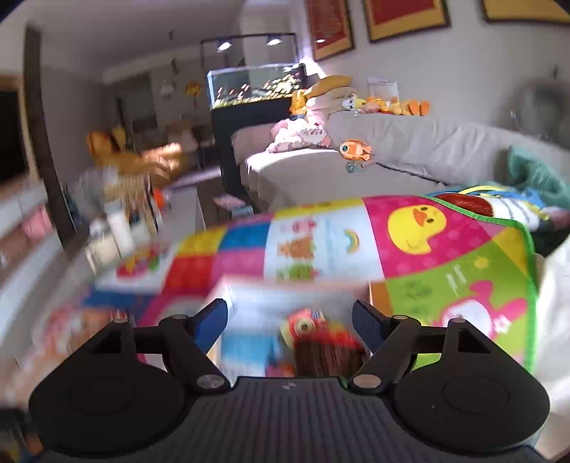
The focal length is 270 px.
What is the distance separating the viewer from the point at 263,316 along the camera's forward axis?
14.13 inches

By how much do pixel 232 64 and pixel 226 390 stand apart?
444.1 centimetres

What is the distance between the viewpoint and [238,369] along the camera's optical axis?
0.244 m

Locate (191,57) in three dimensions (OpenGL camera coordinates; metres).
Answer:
(-1.958, 3.682, -4.160)

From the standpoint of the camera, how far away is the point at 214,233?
560 millimetres

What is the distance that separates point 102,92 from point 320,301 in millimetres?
5580

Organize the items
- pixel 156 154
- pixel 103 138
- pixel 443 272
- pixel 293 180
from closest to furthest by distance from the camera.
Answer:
1. pixel 443 272
2. pixel 293 180
3. pixel 103 138
4. pixel 156 154

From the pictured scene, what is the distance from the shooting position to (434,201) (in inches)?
18.68

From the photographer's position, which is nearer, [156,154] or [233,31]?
[156,154]

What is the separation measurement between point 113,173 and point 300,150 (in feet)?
4.002

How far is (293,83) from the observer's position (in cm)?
226.2

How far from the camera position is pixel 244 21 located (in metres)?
2.803

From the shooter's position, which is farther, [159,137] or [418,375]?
[159,137]

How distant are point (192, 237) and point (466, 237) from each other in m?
0.543

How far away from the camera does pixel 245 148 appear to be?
6.736 ft

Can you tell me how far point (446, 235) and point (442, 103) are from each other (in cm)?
108.6

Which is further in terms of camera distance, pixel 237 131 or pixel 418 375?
pixel 237 131

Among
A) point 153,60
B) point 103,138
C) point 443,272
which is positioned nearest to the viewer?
point 443,272

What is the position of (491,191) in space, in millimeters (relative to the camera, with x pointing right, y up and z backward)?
(446, 108, -455)

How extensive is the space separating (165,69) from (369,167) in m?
5.046

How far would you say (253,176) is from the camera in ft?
5.524

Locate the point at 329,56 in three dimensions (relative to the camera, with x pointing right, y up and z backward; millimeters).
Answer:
(348, 1583, -1872)

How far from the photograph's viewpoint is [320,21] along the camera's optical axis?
68.67 inches
